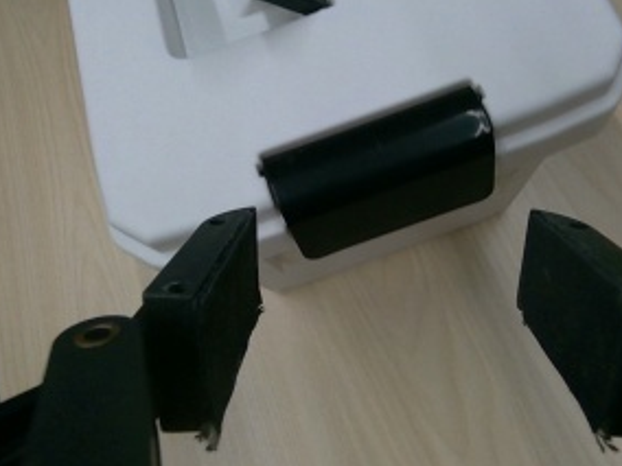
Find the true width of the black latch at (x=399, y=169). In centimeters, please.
3.5 cm
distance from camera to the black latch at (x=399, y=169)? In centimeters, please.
The camera is 13.9 cm from the black latch at (x=399, y=169).
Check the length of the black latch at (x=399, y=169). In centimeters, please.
Maybe 6.5 cm.
